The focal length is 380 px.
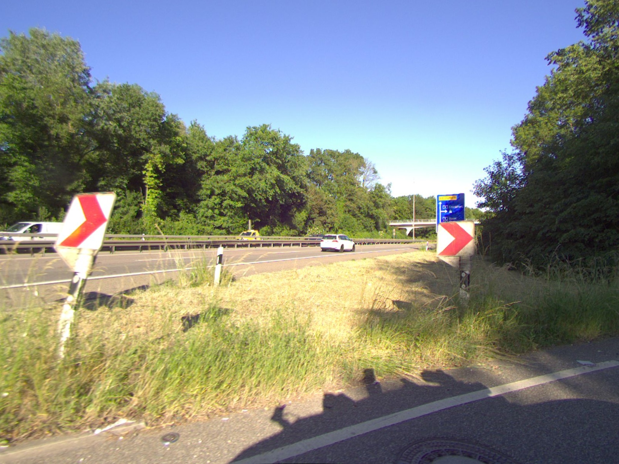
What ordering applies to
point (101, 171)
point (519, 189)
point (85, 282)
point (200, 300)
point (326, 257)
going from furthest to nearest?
point (101, 171) → point (519, 189) → point (326, 257) → point (85, 282) → point (200, 300)

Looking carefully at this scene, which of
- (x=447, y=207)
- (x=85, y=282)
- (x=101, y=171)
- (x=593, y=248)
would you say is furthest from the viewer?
(x=101, y=171)

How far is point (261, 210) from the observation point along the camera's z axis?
73106 millimetres

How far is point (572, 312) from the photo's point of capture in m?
5.53

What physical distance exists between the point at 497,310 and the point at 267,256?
51.6ft

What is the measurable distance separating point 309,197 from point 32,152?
48.6 meters

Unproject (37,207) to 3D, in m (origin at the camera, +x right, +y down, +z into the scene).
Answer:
(-25.40, -2.20, 35.21)

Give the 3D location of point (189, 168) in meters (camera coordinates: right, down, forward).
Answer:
(-18.93, -9.58, 59.93)

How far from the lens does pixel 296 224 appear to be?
77840mm

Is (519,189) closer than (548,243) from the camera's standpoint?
No

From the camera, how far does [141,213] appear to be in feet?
154

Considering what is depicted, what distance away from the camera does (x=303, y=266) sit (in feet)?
51.0

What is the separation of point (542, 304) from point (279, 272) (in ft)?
29.5

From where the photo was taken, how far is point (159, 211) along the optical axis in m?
54.7

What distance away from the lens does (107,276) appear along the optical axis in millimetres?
10480

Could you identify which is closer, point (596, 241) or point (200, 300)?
point (200, 300)

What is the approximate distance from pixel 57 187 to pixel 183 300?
151ft

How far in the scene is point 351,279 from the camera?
41.8ft

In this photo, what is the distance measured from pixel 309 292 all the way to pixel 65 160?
49.9m

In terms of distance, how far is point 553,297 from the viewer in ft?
17.8

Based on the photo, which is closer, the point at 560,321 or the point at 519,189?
the point at 560,321

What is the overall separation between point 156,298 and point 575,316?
740 cm

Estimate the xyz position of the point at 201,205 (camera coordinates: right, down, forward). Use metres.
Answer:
(-15.93, -3.66, 55.87)
